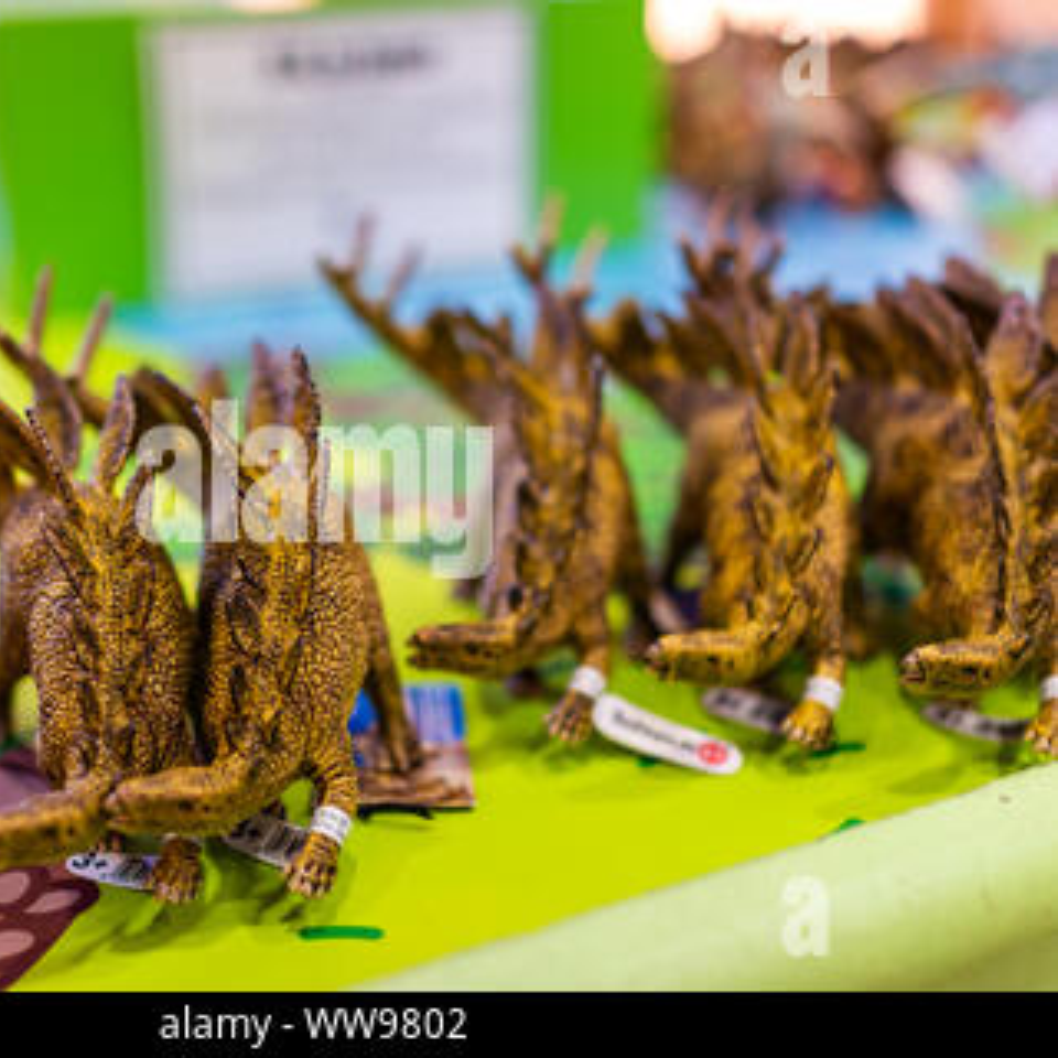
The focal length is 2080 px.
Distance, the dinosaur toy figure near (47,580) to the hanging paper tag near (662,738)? 121 mm or so.
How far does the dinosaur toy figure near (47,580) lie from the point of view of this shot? The depth is 355 mm.
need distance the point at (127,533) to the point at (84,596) Best guess: 14 mm.
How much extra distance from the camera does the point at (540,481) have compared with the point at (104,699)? Estimated 58 mm.
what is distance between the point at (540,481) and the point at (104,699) Around 103 mm, point to point.
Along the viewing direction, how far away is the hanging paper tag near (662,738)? The camera is 392 mm from the hanging paper tag near (662,738).
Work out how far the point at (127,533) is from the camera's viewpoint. About 350 mm.
